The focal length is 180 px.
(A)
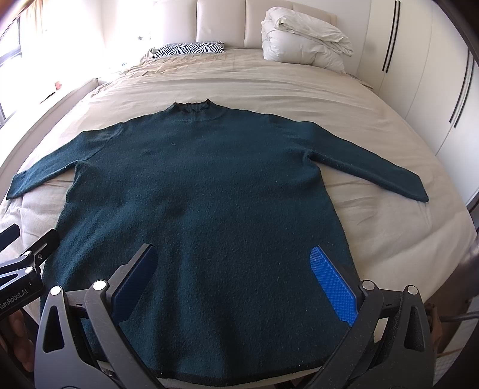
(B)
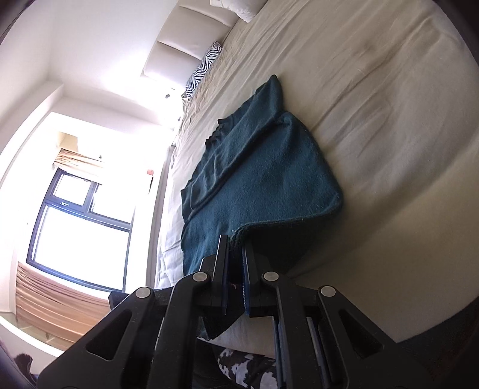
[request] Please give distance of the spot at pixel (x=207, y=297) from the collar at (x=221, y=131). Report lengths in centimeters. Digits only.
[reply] 56.2
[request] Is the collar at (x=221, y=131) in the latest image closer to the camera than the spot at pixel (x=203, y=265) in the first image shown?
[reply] Nope
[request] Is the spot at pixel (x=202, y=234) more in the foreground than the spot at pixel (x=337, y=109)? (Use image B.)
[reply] Nope
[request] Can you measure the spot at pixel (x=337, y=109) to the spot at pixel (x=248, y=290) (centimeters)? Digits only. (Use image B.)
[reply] 27.4
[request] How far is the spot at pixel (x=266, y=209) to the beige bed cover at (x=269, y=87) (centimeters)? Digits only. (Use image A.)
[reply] 50.5
